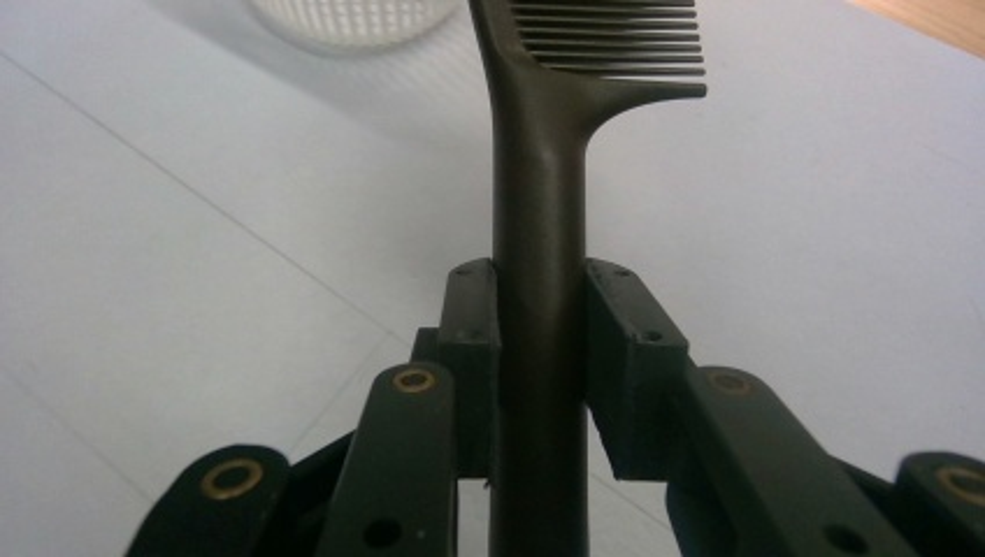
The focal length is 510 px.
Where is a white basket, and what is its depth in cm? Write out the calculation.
Position in the image: (333, 24)
Edges: (270, 25), (435, 25)
Apparent span = 435 − 270 = 165 px
True span ≈ 8.3 cm
Depth = focal length × true span ÷ apparent span = 510 × 8.3 ÷ 165 = 25.7 cm
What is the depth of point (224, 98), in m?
0.24
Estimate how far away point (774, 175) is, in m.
0.23
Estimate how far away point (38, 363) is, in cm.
18.4
